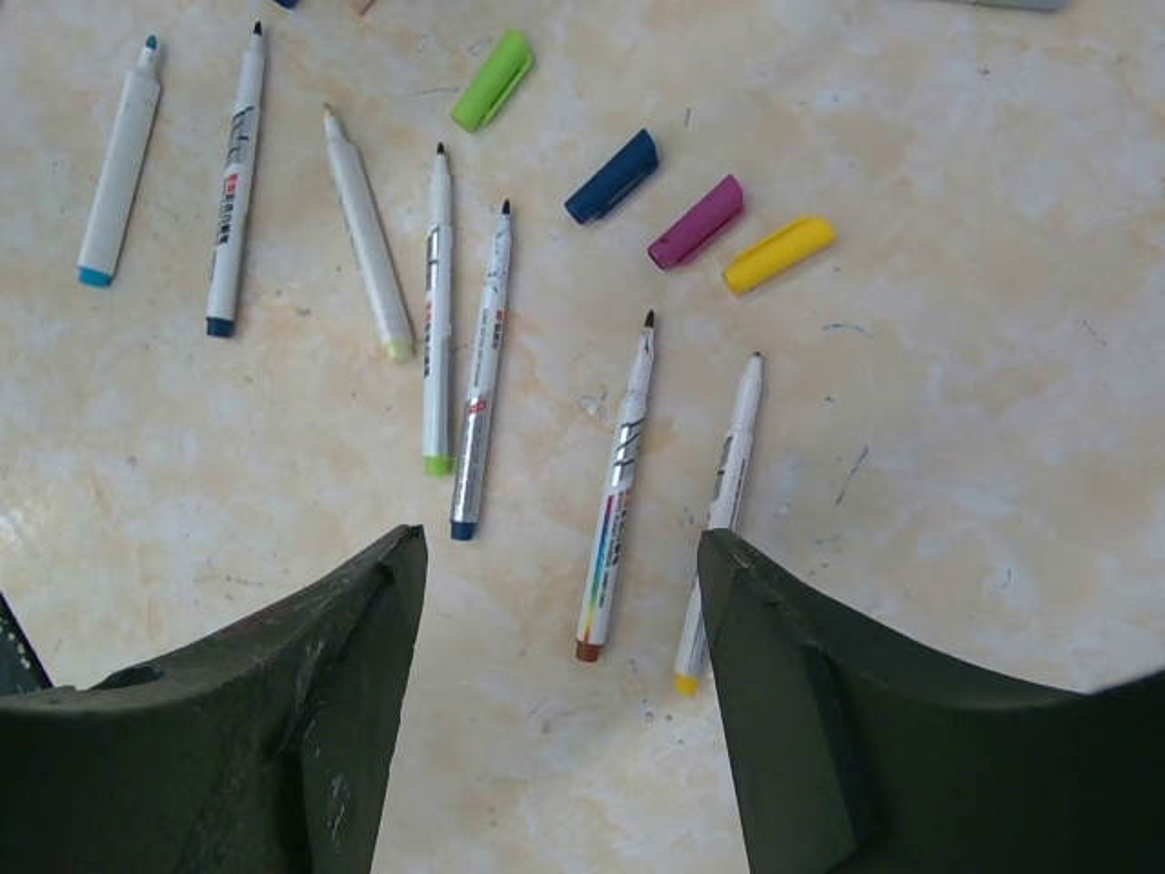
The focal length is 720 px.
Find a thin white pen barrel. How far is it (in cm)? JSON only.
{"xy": [139, 91], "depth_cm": 30.3}
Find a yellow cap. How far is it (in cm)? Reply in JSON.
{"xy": [798, 241], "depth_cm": 26.2}
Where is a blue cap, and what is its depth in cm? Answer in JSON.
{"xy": [638, 159], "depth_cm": 27.1}
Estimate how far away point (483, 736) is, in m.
0.28
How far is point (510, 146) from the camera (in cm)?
28.8
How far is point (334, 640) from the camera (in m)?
0.09
